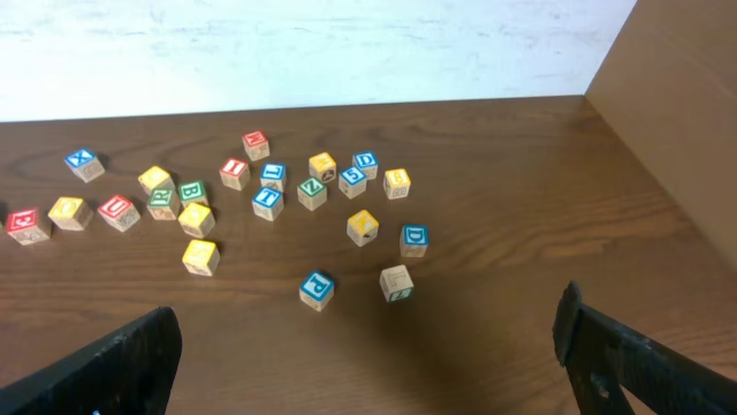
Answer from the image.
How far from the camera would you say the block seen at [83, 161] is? Approximately 50.6 cm
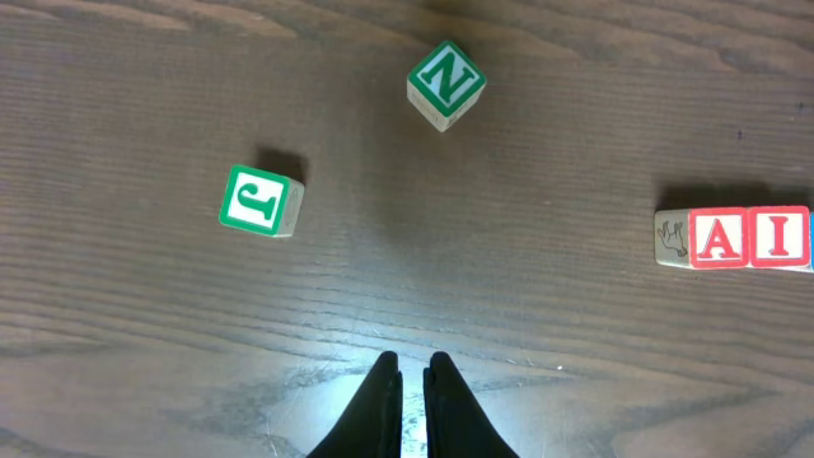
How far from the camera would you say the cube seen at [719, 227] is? Approximately 20.2 cm
